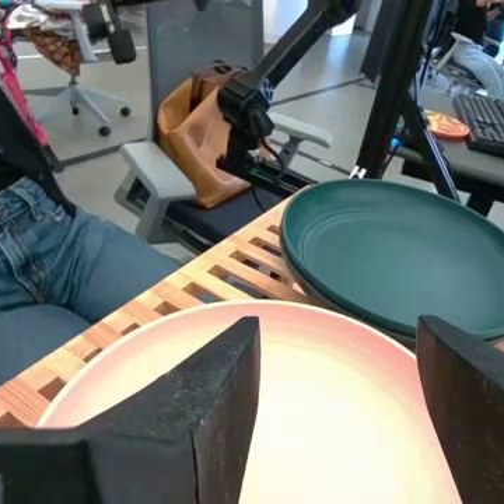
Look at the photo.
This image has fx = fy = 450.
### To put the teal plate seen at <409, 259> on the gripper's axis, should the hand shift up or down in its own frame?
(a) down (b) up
a

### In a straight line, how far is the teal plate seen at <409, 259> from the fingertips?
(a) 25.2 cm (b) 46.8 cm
a

